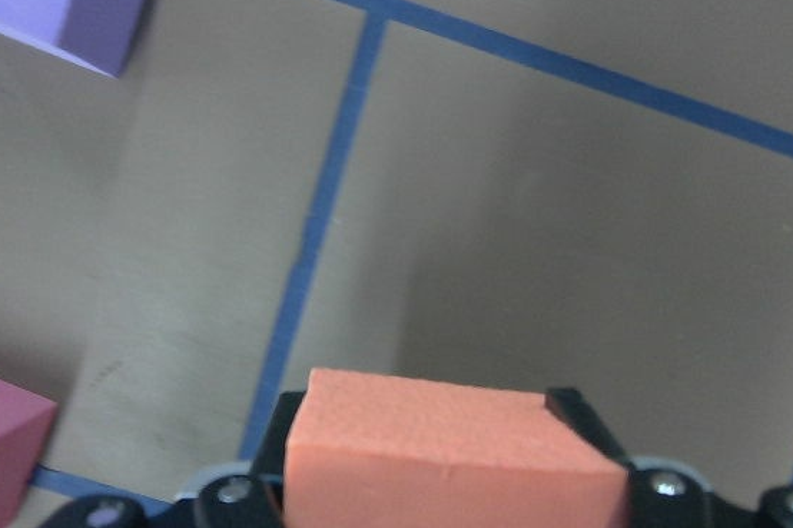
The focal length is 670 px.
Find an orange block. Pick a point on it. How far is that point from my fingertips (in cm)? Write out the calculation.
Where the fingertips would meet: at (430, 424), depth ~ 15.9 cm
Orange block: at (435, 494), depth ~ 11.9 cm
Forward = object depth - fingertip depth = 11.9 - 15.9 = -4.0 cm
Right of the fingertips ~ -0.2 cm
Down from the fingertips ~ 0.3 cm
Total distance = sqrt(forward**2 + right**2 + down**2) = sqrt((-4.0)**2 + (-0.2)**2 + 0.3**2) = 4.0 cm
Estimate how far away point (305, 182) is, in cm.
29.2
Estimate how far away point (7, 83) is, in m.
0.29
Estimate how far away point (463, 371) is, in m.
0.30
